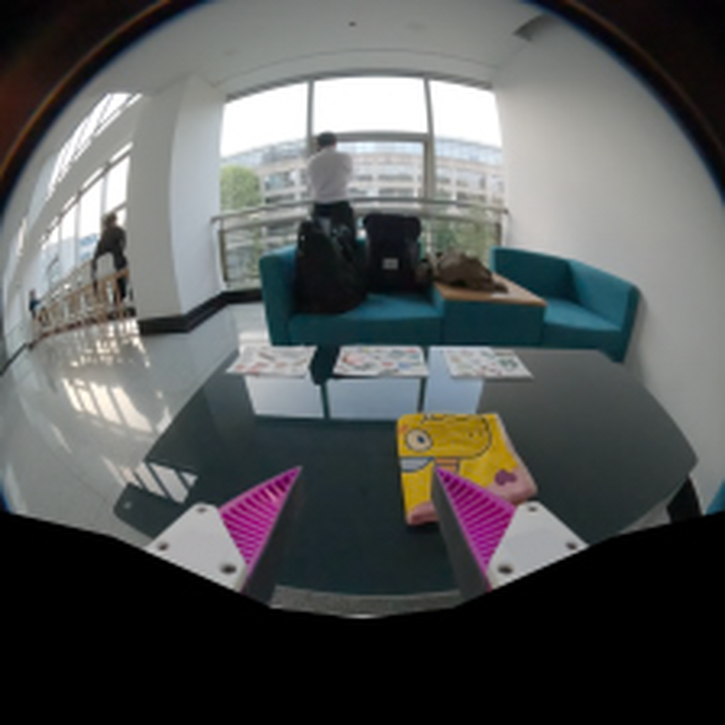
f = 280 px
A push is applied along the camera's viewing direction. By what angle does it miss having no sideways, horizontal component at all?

62 deg

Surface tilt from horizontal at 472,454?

7 deg

